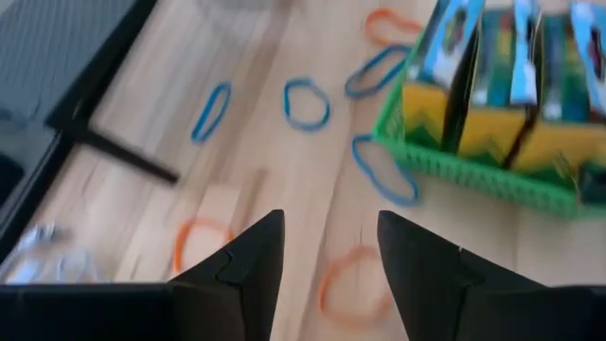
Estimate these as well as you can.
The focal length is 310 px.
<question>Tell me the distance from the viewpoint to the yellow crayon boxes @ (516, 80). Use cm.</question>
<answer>14.9 centimeters.</answer>
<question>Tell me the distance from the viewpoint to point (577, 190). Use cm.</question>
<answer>16.5 centimeters.</answer>
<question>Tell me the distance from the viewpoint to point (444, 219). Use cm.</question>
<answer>23.2 centimeters.</answer>
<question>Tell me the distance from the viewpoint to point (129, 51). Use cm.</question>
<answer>48.4 centimeters.</answer>
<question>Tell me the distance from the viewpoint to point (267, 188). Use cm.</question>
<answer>29.4 centimeters.</answer>
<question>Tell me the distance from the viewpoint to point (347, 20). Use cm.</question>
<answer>35.2 centimeters.</answer>
